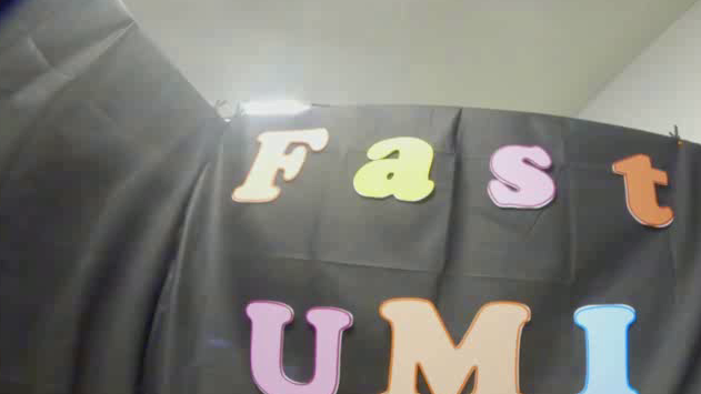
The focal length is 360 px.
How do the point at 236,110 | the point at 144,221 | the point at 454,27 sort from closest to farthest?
the point at 144,221 < the point at 236,110 < the point at 454,27

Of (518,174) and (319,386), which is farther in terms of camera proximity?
(518,174)

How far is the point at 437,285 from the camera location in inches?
33.94

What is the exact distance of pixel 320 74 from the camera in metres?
2.91

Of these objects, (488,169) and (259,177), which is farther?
(259,177)

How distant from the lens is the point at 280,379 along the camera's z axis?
836 mm

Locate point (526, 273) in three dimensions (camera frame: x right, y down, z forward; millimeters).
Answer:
(436, 210, 814)

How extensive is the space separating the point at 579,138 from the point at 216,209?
1.24 meters

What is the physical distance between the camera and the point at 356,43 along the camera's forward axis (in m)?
2.58

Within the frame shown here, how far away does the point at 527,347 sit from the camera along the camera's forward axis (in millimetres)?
704

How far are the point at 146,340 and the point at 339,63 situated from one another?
2548 mm

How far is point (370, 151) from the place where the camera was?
1.19 meters

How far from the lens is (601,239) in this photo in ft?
2.61

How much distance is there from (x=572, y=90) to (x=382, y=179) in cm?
236.6

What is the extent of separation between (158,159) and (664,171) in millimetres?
1686

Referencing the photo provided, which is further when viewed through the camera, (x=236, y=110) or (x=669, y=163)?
(x=236, y=110)

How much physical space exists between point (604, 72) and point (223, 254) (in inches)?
113.14

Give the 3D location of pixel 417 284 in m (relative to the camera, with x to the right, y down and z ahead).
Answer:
(0.164, 0.251, 0.876)

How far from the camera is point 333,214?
107.9cm

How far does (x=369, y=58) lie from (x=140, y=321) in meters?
2.51

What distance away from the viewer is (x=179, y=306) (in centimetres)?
101.8

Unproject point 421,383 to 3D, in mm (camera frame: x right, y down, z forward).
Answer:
(148, 494, 731)

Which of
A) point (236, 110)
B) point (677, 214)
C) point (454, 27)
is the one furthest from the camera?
point (454, 27)
